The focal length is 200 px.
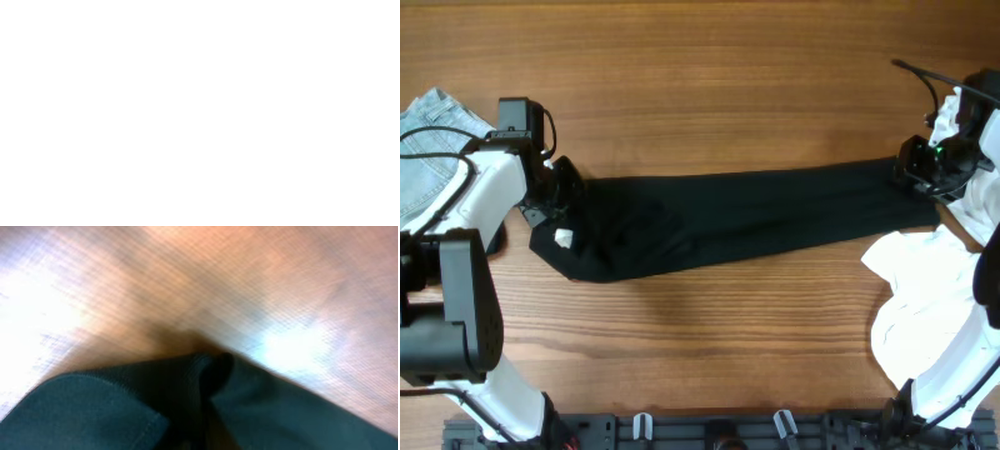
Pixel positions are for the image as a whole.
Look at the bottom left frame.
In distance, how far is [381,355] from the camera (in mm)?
160

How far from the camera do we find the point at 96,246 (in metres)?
0.08

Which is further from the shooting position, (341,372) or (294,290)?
(341,372)

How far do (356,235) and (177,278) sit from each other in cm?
10.8

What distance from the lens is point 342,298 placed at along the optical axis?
0.423 feet

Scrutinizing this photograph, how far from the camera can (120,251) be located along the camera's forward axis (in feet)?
0.28

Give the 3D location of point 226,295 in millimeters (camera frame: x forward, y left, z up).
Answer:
(106, -15, 23)

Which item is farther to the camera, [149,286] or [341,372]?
[341,372]

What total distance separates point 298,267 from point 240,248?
0.123 feet

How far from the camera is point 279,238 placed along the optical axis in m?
0.10

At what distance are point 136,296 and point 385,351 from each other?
0.19 m

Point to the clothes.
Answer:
(205,382)

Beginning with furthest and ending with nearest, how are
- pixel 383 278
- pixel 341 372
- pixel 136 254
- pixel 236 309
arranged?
pixel 341 372, pixel 383 278, pixel 236 309, pixel 136 254

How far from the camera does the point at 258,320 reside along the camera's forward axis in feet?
0.38

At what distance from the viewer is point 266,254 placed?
0.10 meters

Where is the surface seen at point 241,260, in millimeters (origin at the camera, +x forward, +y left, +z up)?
(102, -22, 39)

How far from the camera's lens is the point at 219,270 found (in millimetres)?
100

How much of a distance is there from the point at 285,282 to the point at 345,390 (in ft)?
0.38
